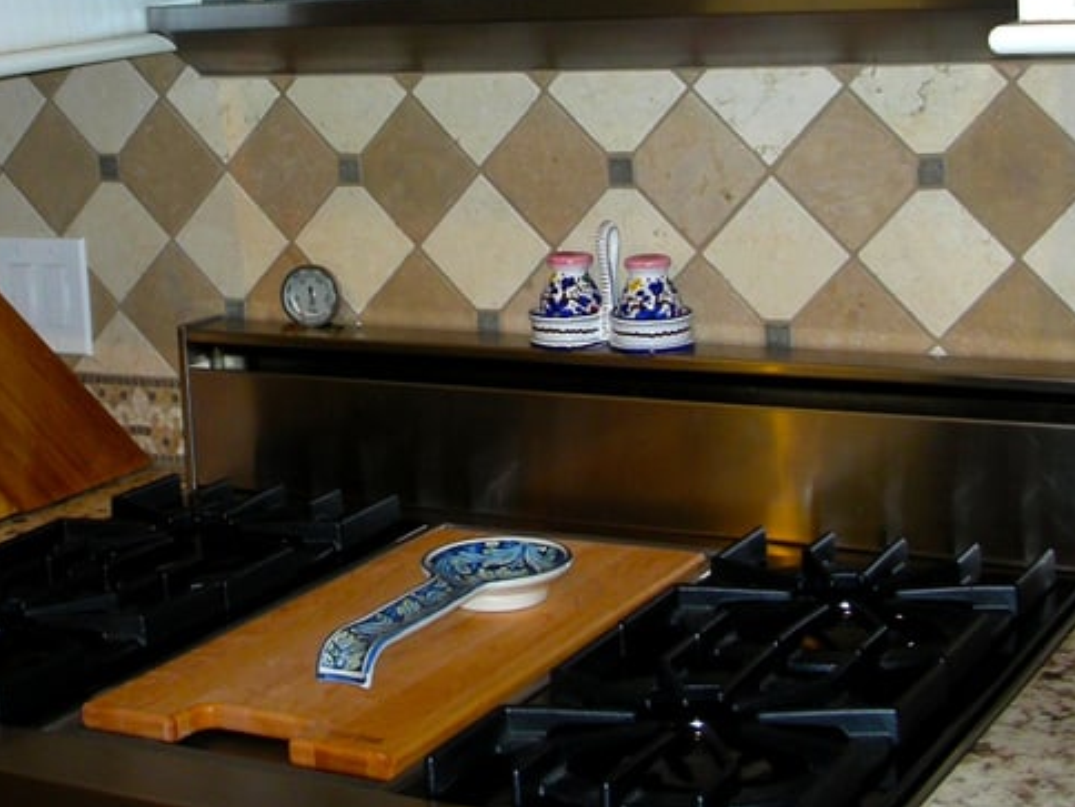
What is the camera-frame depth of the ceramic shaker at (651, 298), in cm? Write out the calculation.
Opposite edges: (651, 253), (651, 355)
True size parallel to the image plane ≈ 9.1 cm
Size in the image = 355 - 253 = 102 px
Focal length ≈ 2240 px
Depth = focal length · true size / size in the image = 2240 · 9.1 / 102 = 199.8 cm
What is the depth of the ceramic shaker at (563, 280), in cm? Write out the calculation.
Opposite edges: (535, 304), (603, 304)
True size parallel to the image plane ≈ 6.3 cm
Size in the image = 603 - 535 = 68 px
Depth = focal length · true size / size in the image = 2240 · 6.3 / 68 = 207.5 cm
